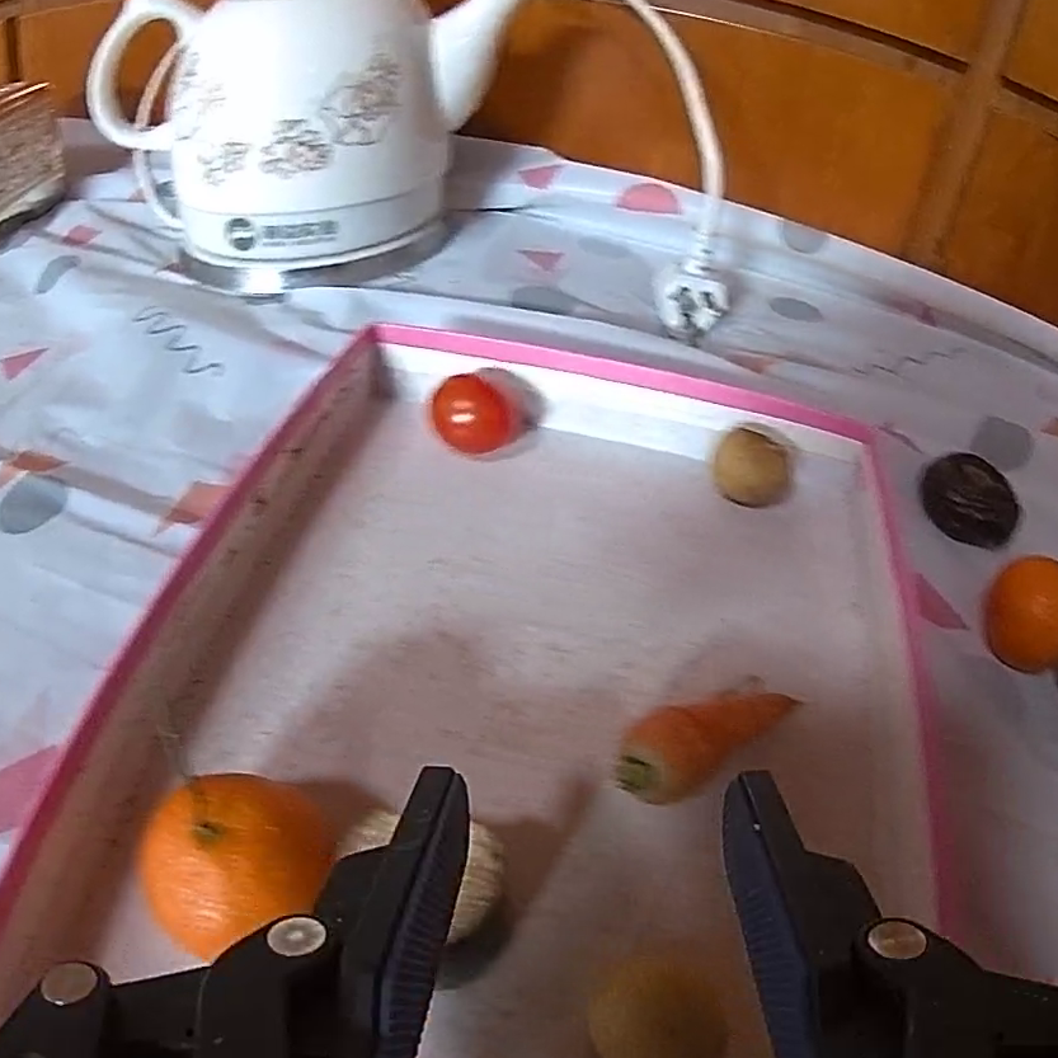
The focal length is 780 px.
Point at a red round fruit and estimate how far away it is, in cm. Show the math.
Location: (468, 409)
Edge pixels: (459, 375), (485, 453)
Span in the image = √((485 - 459)² + (453 - 375)²) = 82 px
Physical span ≈ 2.8 cm
Distance from the camera = focal length · physical span / span in the image = 780 · 2.8 / 82 = 26.6 cm
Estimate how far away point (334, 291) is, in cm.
33.3
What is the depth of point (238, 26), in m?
0.26
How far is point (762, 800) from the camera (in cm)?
10.7
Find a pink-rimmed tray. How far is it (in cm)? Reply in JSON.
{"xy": [382, 605], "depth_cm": 21.4}
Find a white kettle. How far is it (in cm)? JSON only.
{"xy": [319, 100], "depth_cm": 28.2}
